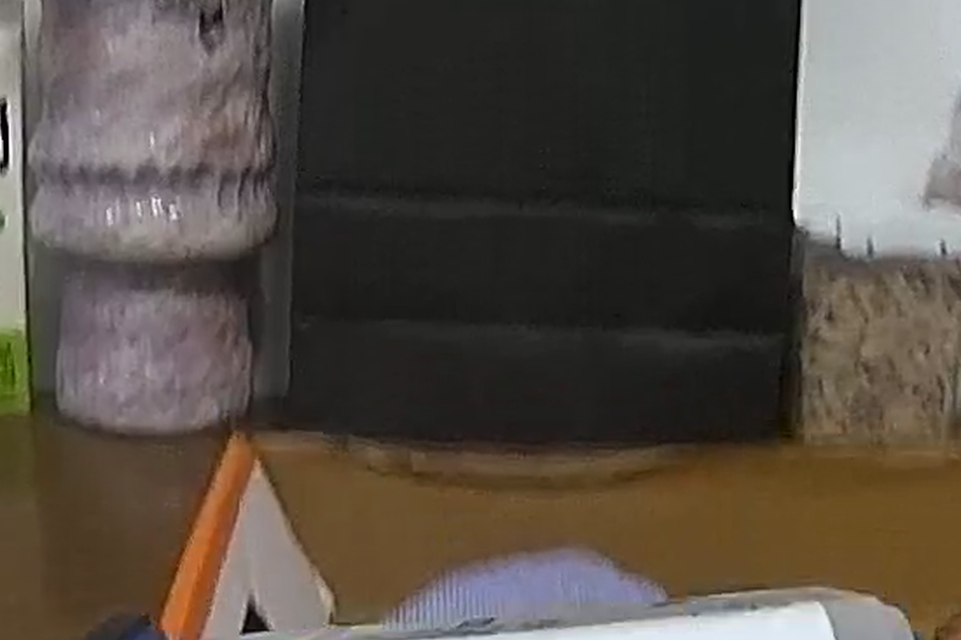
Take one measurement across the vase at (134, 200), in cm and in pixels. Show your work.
True size ≈ 13.1 cm
Edge pixels: (30, 200), (275, 200)
Size in pixels = 275 − 30 = 245 px
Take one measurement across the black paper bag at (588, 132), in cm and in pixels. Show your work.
True size ≈ 25.4 cm
Edge pixels: (299, 121), (793, 140)
Size in pixels = √((793 − 299)² + (140 − 121)²) = 494 px
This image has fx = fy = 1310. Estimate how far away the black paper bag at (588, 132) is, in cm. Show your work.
Depth = focal length × true size ÷ size in pixels = 1310 × 25.4 ÷ 494 = 67.4 cm
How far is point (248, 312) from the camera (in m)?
0.704
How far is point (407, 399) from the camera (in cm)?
67.8
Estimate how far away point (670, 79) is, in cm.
65.7
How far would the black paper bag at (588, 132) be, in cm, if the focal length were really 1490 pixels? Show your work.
Depth = focal length × true size ÷ size in pixels = 1490 × 25.4 ÷ 494 = 76.6 cm
